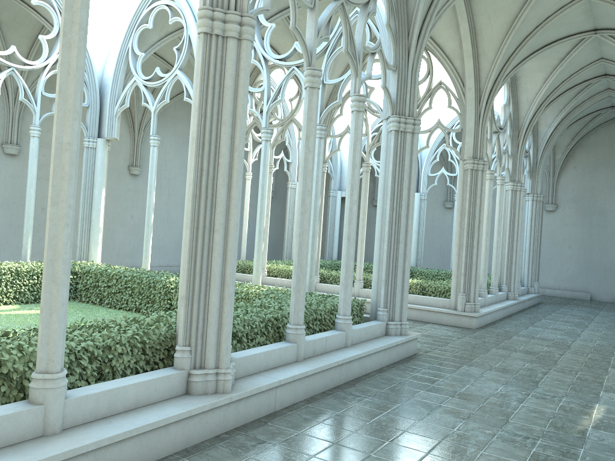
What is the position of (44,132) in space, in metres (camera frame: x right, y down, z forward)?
(-8.36, -3.12, 16.95)

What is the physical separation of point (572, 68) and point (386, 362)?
12.1 metres

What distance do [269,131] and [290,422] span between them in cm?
665

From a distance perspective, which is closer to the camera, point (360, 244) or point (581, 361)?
point (581, 361)

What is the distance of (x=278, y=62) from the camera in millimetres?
10615

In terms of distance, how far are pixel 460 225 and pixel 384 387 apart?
23.1 ft

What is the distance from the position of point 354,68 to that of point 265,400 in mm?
4854

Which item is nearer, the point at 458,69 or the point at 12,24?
the point at 458,69

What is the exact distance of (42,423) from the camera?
3.86 meters

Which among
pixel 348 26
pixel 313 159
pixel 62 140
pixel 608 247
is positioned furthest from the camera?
pixel 608 247

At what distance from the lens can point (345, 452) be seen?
4.82 m

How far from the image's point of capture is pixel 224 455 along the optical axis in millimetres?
4595

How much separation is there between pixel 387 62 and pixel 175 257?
1534 cm

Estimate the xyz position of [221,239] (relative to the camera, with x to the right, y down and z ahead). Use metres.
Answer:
(-0.84, 0.09, 5.18)

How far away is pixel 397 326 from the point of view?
355 inches

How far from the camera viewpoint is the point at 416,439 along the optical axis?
528 cm

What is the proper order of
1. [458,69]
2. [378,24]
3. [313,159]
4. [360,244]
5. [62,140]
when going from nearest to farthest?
[62,140]
[313,159]
[378,24]
[458,69]
[360,244]

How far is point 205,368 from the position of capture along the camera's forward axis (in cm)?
516

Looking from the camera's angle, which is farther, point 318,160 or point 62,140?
point 318,160

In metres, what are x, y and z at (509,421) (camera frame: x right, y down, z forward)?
(2.28, 2.16, 6.00)

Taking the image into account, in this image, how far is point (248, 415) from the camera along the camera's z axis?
17.8 feet

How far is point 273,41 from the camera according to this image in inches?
588

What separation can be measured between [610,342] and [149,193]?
1111cm
